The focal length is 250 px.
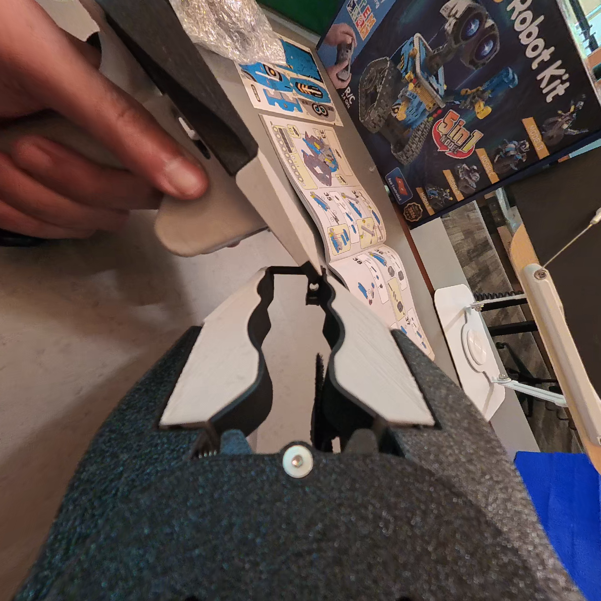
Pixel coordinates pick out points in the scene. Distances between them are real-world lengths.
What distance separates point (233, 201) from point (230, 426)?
89 millimetres

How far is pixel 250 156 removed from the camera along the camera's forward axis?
0.095 m

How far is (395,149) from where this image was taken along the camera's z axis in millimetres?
385

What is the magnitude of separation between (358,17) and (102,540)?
1.724 feet

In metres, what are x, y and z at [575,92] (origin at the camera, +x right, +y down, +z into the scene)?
(0.271, -0.205, 0.248)

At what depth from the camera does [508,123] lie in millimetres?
290

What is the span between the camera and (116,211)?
12.9 cm

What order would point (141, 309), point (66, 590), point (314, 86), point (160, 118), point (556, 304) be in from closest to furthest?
point (66, 590) < point (160, 118) < point (141, 309) < point (556, 304) < point (314, 86)

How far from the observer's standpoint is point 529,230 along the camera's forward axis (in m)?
0.315

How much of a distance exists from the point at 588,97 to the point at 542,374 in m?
3.776

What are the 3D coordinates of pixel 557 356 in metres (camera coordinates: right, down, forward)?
(0.306, 0.066, 0.300)

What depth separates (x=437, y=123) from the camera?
1.097ft

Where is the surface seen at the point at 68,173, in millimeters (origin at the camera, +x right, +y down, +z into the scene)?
(-95, -52, 104)

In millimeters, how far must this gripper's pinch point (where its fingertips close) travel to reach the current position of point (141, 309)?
108

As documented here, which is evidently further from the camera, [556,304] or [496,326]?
[496,326]

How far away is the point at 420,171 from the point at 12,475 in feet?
1.611

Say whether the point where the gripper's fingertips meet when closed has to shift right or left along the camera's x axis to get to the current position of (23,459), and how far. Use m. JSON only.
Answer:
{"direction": "left", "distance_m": 0.133}

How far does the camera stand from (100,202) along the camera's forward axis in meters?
0.115

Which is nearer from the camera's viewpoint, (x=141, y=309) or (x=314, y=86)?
(x=141, y=309)

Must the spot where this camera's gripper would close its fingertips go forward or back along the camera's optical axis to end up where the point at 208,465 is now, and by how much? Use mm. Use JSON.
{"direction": "back", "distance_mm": 101}

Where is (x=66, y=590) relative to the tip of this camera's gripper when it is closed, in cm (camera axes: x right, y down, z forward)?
(-3.4, 5.8, -11.5)

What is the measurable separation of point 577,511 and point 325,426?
378mm

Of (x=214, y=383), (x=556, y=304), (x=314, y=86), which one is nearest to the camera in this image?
(x=214, y=383)

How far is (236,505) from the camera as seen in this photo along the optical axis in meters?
0.045

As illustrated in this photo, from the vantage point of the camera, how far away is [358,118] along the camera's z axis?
0.400 metres

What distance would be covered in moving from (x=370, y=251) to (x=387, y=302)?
0.071 metres
